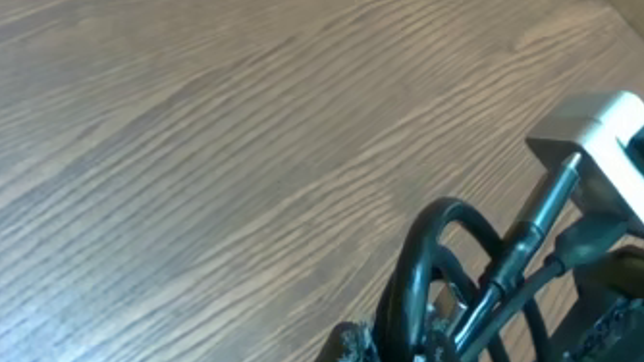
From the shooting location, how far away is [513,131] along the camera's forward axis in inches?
24.52

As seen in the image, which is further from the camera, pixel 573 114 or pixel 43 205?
pixel 43 205

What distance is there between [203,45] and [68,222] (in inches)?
7.24

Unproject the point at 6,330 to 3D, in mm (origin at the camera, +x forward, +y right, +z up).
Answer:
(377, -172, -82)

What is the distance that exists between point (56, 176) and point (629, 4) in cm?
74.9

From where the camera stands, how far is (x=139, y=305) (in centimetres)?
41.0

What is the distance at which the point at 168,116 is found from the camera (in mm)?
480

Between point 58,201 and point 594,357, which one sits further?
point 58,201

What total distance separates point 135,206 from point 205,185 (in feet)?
0.165

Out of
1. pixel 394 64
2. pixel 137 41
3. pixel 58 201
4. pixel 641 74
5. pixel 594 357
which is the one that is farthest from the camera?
pixel 641 74

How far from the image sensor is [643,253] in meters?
0.217

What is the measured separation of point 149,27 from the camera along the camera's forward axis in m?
0.513

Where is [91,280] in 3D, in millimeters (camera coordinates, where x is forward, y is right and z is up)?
(406, -138, -59)

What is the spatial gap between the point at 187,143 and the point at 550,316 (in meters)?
0.331

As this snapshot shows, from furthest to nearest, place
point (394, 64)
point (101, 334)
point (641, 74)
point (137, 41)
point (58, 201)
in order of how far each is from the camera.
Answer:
point (641, 74) > point (394, 64) > point (137, 41) > point (58, 201) > point (101, 334)

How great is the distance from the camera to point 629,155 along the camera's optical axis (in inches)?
6.55

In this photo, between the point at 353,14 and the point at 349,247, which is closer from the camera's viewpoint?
the point at 349,247

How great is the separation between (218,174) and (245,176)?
0.020 meters

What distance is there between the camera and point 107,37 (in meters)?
0.492

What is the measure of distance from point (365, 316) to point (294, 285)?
5.7cm

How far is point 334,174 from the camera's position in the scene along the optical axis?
1.683 feet

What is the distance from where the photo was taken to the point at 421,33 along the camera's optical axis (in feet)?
2.094

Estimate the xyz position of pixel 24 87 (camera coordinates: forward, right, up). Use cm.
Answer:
(45.0, -20.0, 6.4)
